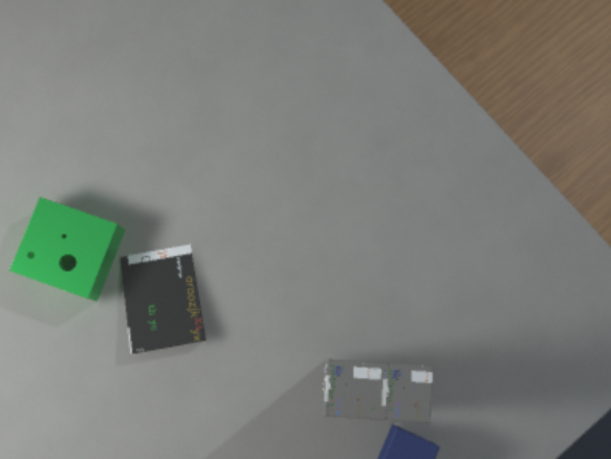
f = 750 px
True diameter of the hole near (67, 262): 19 millimeters
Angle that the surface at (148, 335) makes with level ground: 9 deg
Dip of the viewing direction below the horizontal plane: 80 deg
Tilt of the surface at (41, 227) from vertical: 90 deg
